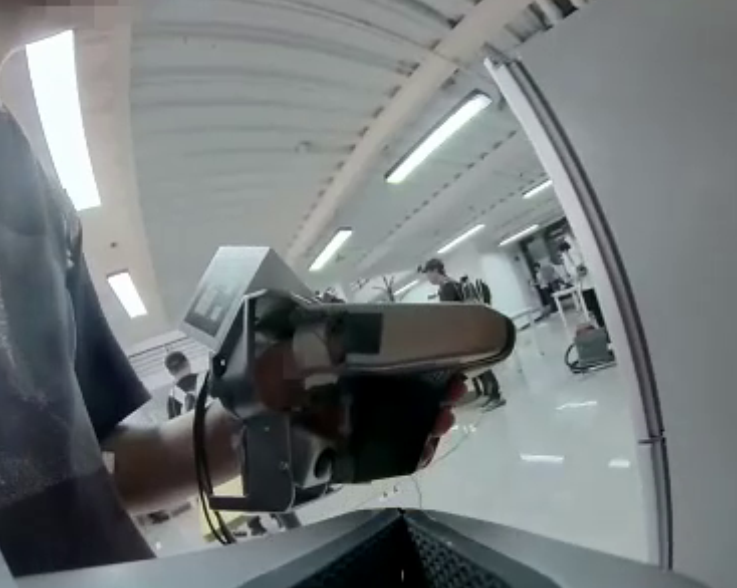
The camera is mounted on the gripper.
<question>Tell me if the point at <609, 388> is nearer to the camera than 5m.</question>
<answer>Yes</answer>
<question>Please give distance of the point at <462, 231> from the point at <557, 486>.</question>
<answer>3.8m</answer>
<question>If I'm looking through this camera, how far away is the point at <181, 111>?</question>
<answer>1.8m</answer>
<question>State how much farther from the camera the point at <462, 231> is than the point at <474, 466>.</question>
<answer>2.7m</answer>
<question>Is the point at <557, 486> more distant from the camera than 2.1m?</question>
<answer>No</answer>
